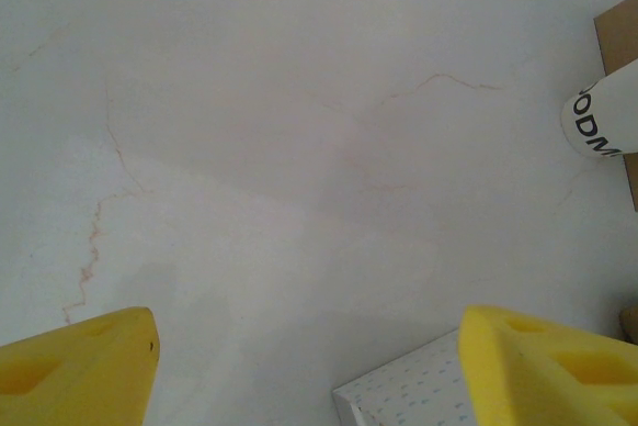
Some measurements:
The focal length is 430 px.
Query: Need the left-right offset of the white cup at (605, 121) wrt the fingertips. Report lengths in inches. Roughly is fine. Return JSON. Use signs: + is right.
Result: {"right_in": 10}
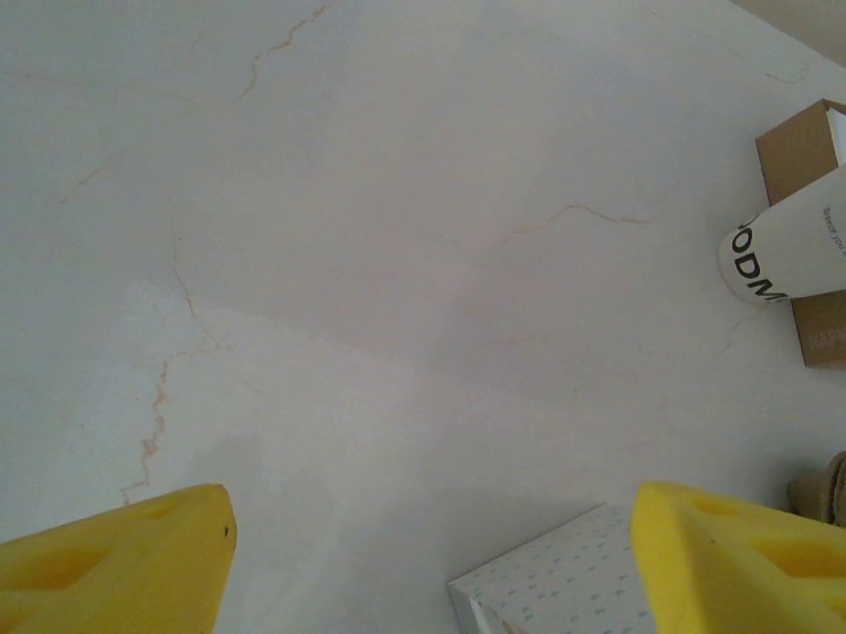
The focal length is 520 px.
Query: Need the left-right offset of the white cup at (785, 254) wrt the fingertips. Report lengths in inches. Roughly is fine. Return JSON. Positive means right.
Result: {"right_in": 9}
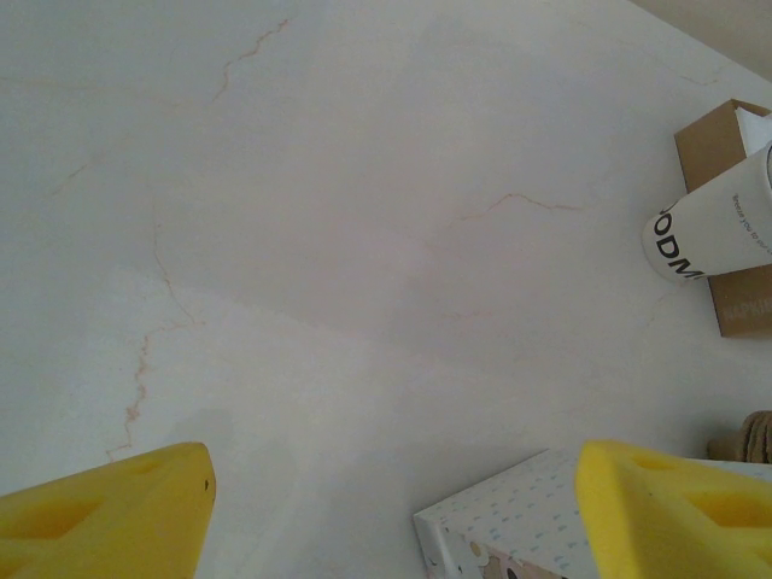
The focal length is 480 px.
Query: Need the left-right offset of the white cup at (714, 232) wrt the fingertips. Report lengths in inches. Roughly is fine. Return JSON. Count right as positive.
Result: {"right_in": 9}
